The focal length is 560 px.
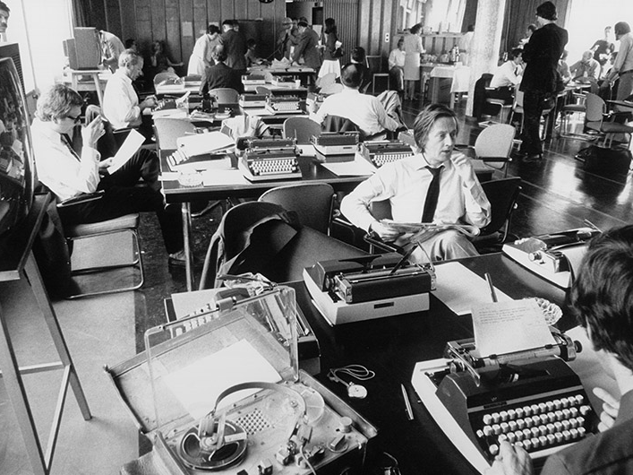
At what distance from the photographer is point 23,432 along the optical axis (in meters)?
1.88

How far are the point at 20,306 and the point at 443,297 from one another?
2.74 m

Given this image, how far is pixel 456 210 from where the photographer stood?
3.01m

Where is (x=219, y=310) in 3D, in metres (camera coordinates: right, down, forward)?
(-0.24, 0.18, 1.40)

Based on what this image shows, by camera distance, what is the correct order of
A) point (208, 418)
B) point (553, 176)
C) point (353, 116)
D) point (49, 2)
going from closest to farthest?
point (208, 418)
point (353, 116)
point (553, 176)
point (49, 2)

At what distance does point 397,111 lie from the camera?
5.85 m

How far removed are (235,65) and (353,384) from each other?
928 centimetres

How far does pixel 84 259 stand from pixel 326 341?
10.1 ft

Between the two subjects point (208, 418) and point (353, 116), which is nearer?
point (208, 418)

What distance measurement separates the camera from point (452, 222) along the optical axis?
301cm

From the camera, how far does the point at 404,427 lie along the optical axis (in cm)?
132

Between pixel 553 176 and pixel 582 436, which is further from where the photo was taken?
pixel 553 176

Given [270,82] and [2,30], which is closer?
[2,30]

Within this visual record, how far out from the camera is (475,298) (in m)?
1.94

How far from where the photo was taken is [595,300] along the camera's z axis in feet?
3.57

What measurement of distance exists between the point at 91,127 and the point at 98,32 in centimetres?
787

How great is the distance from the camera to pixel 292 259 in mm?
2435

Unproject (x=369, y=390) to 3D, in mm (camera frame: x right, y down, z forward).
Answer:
(139, 401, 1456)

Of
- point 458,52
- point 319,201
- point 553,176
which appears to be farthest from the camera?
point 458,52

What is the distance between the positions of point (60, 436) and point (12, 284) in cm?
170

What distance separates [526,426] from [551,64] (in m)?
7.25

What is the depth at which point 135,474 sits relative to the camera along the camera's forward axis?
1.12m

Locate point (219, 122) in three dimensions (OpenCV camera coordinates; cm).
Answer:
(-89, -106, 516)
